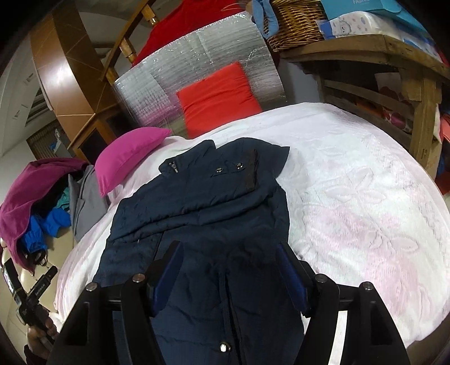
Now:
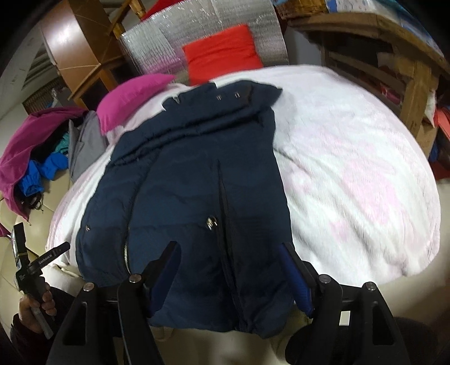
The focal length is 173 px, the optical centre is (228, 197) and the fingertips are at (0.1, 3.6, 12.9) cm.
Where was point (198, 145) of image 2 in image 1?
[201, 243]
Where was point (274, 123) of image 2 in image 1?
[287, 212]
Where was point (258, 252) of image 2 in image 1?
out of view
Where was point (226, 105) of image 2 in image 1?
[228, 187]
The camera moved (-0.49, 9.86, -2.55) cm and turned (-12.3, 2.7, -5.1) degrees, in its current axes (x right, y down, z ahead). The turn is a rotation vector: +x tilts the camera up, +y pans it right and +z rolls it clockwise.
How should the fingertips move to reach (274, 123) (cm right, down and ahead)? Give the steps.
In image 1: (287, 212)
Lens distortion: too large to triangulate
Depth by eye ≈ 25.8 cm
Right of the camera ≈ 7.5 cm
Down from the camera ≈ -12.1 cm
Offset = (right, down, depth) − fingertips = (7.5, -12.1, 25.8) − (0.1, 3.6, 12.9) = (7.4, -15.7, 12.9) cm
Between the fingers? no
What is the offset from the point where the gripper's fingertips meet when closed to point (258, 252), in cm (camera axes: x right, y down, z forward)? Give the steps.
In image 1: out of view, so can't triangulate
Depth by eye ≈ 15.9 cm
Right of the camera ≈ 2.9 cm
Down from the camera ≈ 5.3 cm
Offset = (right, down, depth) − fingertips = (2.9, 5.3, 15.9) − (0.1, 3.6, 12.9) = (2.8, 1.7, 3.0) cm
Between the fingers? no
